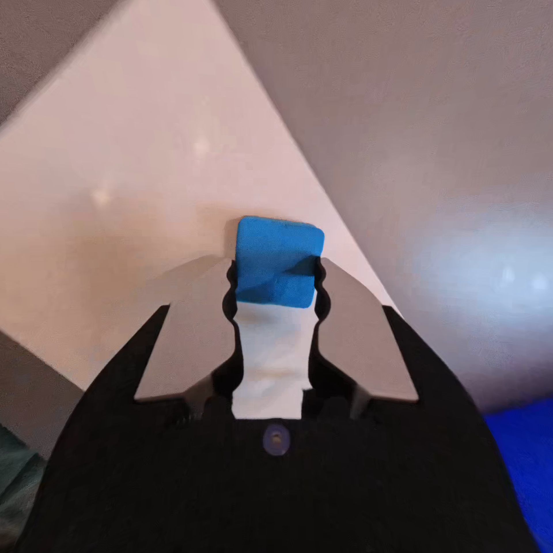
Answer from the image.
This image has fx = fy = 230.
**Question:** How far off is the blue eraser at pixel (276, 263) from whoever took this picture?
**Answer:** 13.4 cm

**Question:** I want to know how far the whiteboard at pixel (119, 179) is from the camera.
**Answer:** 13.7 cm

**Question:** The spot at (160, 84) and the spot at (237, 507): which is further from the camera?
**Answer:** the spot at (160, 84)

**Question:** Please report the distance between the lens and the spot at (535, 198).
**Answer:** 15.0 cm

